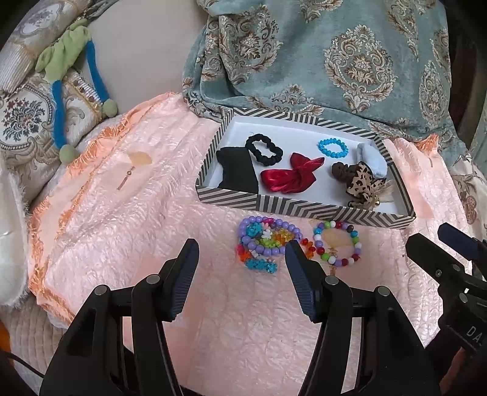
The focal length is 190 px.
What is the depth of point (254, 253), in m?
0.201
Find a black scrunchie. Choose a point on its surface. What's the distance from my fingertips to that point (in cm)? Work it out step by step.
Where the fingertips would meet: pixel (240, 248), depth ≈ 13.1 cm
Black scrunchie: pixel (266, 161), depth ≈ 28.7 cm
Forward = object depth − fingertip depth = 28.7 − 13.1 = 15.6 cm
Right of the fingertips ≈ 4.0 cm
Down from the fingertips ≈ -9.4 cm
Total distance = √(forward² + right² + down²) = √(15.6² + 4.0² + (-9.4)²) = 18.6 cm
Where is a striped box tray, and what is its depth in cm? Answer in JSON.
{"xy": [210, 194], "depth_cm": 23.4}
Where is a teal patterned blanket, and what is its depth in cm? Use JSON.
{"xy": [371, 63], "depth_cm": 30.1}
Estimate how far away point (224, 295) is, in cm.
17.9
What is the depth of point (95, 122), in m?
0.492
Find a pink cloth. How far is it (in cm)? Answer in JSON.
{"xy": [242, 336], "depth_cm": 15.1}
